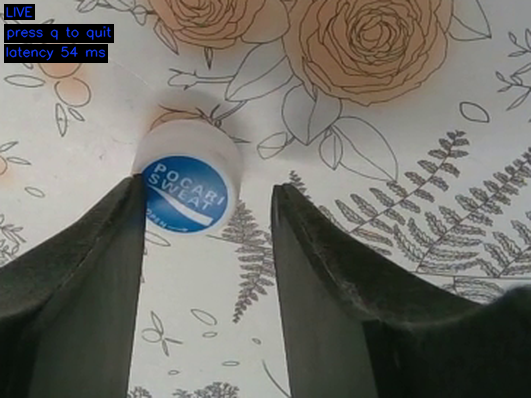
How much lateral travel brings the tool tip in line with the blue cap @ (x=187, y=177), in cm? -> left by 0.5
